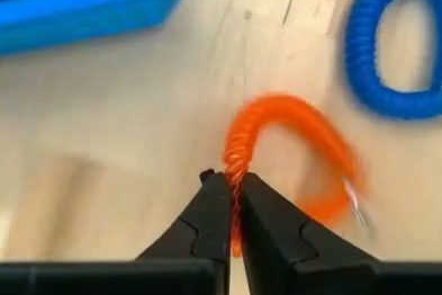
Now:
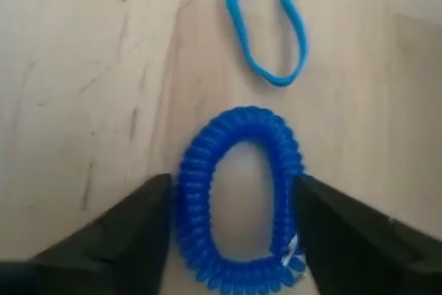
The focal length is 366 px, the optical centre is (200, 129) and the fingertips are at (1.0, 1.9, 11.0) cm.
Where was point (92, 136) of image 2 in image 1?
out of view
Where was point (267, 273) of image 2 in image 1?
[425, 100]
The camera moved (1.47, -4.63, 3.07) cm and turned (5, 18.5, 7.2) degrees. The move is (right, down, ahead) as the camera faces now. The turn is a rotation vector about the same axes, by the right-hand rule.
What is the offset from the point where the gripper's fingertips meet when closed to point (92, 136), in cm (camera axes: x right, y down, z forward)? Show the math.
Same point in image 1: out of view, so can't triangulate
Depth by eye ≈ 10.0 cm
Right of the camera = (x - centre x) · depth / focal length = (92 - 200) · 10.0 / 366 = -3.0 cm
Down from the camera = (y - centre y) · depth / focal length = (136 - 129) · 10.0 / 366 = 0.2 cm
From the fingertips = (right, down, depth) - fingertips = (-3.0, 0.2, 10.0) - (1.0, 1.9, 11.0) = (-4.0, -1.7, -1.0) cm
Between the fingers? no
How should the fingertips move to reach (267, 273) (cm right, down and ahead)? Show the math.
Same point in image 1: (425, 100)
Lens distortion: small
Without the rotation = (425, 100) rotated by (-5, -18.5, -7.2) degrees = (282, 116)
Shift in y = 116 - 273 = -157 px
Pixels from centre = 116 - 129 = -13 px
Depth = (focal length · move down - pixels from centre · move ahead) / shift = (366 · (-4.63) - (-13) · 3.07) / (-157) = (-1694.58 - (-39.91)) / (-157) = -1654.67 / (-157) = 10.5 cm
Right of the camera = (x - centre x) · depth / focal length = (267 - 200) · 10.5 / 366 = 1.9 cm
Down from the camera = (y - centre y) · depth / focal length = (273 - 129) · 10.5 / 366 = 4.1 cm
From the fingertips = (right, down, depth) - fingertips = (1.9, 4.1, 10.5) - (1.0, 1.9, 11.0) = (0.9, 2.2, -0.5) cm
Between the fingers? no
